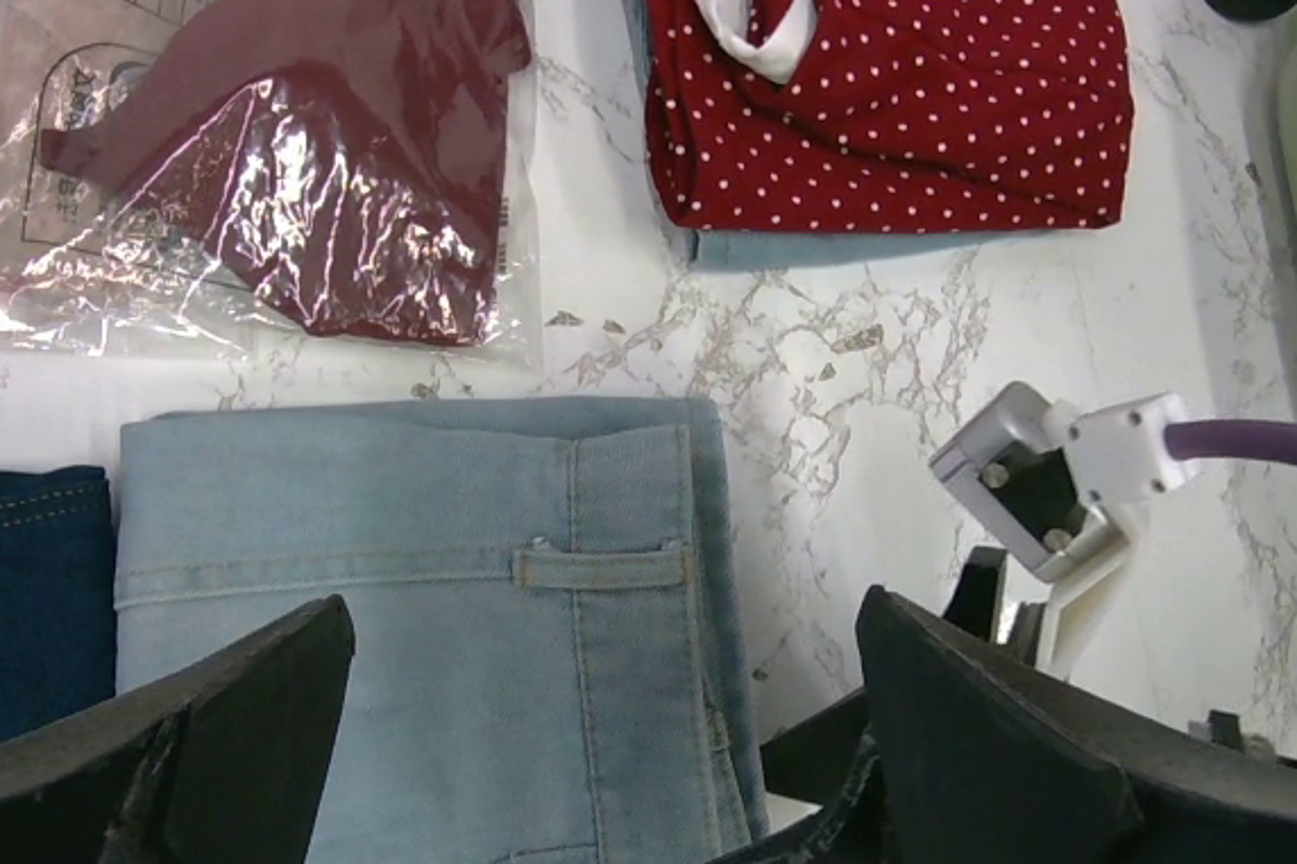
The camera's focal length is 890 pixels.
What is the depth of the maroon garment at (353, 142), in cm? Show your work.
Real span ~ 14.2 cm
Edge pixels: (96, 123), (505, 154)
Apparent span = sqrt((505 - 96)**2 + (154 - 123)**2) = 410 px
Distance from the camera = focal length * real span / apparent span = 890 * 14.2 / 410 = 30.8 cm
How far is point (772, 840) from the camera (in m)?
0.228
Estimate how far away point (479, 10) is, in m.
0.347
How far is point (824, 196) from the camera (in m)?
0.347
